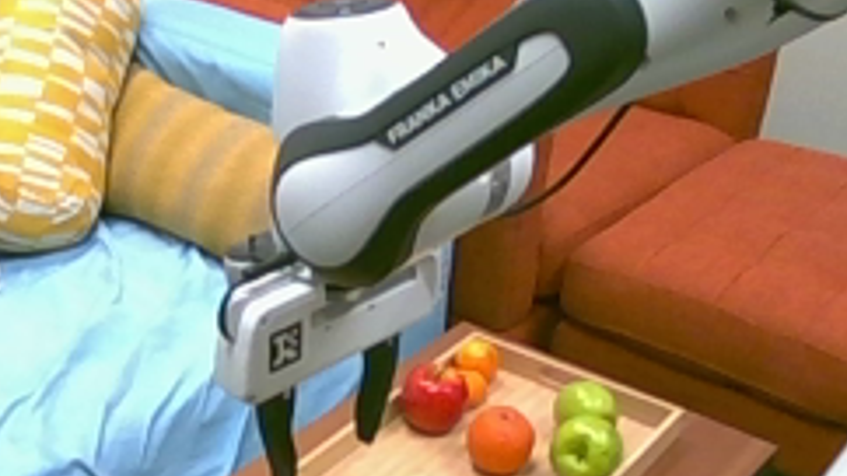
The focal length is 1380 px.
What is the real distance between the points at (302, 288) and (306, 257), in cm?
13.4
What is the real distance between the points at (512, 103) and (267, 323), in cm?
27.6
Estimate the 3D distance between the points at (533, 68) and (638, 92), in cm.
5.5
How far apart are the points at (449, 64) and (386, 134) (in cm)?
5.3
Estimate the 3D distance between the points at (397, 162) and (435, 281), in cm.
29.5
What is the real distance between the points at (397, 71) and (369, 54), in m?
0.02
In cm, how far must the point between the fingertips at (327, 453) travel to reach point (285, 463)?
5.3
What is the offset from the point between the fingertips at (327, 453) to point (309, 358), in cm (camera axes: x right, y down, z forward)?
-1.4, -6.7, -9.5
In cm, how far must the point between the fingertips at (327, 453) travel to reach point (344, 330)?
11.9
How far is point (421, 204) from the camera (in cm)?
74.4
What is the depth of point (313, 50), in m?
0.84
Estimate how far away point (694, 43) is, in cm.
65.9
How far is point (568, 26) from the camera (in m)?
0.66
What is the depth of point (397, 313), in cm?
101.4
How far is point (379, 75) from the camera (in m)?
0.85
